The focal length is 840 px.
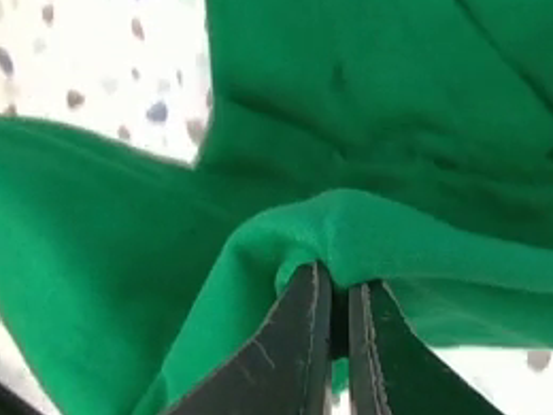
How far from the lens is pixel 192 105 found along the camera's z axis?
1.243 ft

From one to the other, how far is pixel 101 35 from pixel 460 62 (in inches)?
7.90

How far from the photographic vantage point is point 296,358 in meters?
0.097

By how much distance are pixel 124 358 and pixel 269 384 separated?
0.116 m

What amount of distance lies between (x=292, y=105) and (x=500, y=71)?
8.4 cm

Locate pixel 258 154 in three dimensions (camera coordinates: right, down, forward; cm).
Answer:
(-0.6, -2.0, 31.9)

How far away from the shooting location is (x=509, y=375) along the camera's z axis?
0.312 metres

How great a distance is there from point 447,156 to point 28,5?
256mm

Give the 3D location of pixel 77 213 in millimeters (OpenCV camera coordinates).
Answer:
(-49, 1, 212)

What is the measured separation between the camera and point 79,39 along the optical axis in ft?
1.368

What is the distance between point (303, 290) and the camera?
125mm

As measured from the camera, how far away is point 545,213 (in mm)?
259

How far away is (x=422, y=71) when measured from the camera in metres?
0.279

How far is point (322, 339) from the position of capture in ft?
0.348

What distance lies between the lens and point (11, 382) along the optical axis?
1.897 feet

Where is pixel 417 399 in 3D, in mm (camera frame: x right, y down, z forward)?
(14, 19, 84)

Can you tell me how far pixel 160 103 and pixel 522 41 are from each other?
188mm
